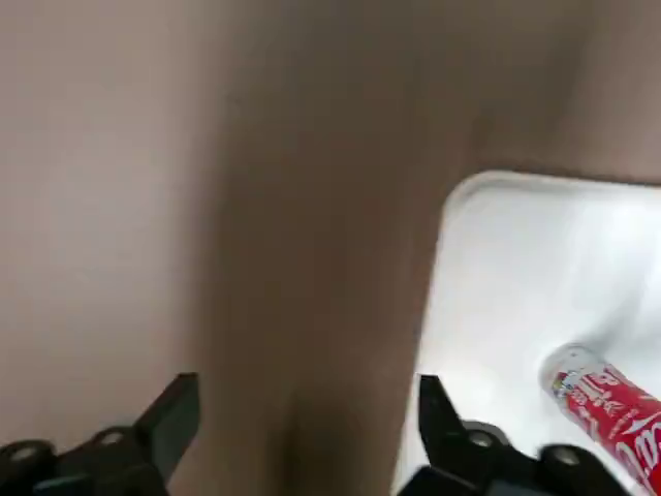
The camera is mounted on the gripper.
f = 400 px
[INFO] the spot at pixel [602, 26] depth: 25.9cm.
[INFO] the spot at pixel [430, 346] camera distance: 31.3cm.
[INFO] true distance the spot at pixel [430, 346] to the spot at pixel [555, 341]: 10.5cm.
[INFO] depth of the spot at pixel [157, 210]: 25.9cm.
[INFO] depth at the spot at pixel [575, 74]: 26.6cm.
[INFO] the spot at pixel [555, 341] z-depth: 32.4cm.
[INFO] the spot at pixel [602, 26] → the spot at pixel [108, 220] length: 34.5cm.
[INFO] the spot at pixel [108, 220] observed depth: 25.7cm.
